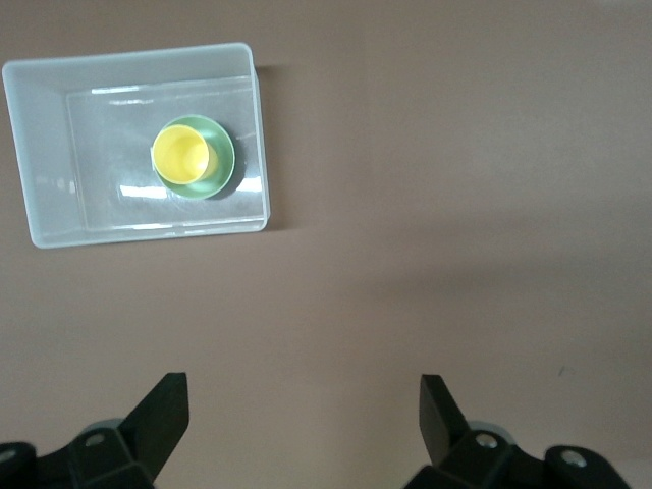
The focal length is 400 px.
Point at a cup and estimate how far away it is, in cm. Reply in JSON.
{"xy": [184, 158], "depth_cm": 56.7}
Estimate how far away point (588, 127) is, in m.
0.60
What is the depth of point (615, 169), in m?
0.61
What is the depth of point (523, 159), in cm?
61.0
